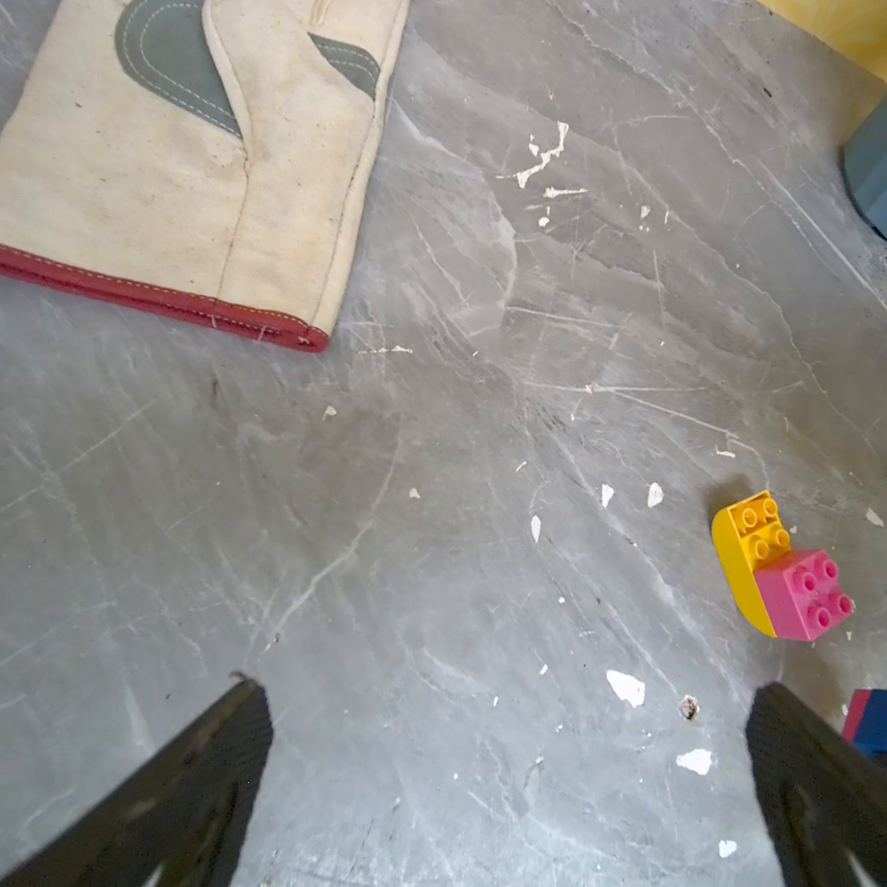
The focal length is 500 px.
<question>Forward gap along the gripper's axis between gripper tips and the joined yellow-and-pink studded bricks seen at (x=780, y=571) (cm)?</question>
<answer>Around 12cm.</answer>
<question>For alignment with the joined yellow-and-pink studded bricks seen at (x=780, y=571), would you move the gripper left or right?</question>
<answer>Right.</answer>
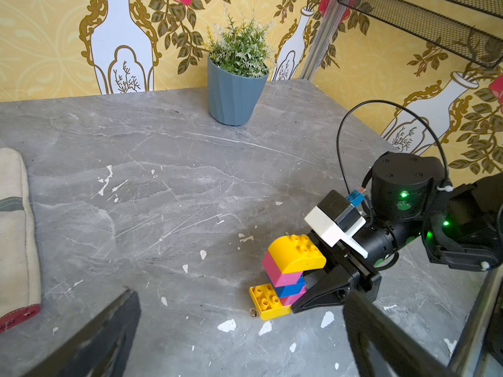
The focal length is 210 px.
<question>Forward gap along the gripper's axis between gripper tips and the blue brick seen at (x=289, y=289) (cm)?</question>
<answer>Around 10cm.</answer>
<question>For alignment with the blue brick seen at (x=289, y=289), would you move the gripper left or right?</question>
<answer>Right.</answer>
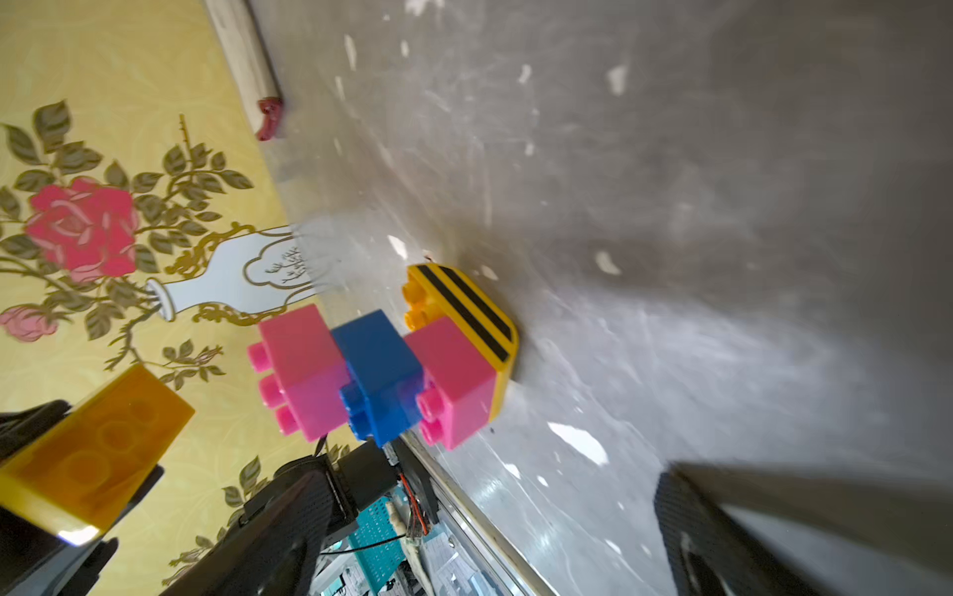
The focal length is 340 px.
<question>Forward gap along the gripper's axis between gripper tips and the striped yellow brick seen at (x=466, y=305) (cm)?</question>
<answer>Around 5cm.</answer>
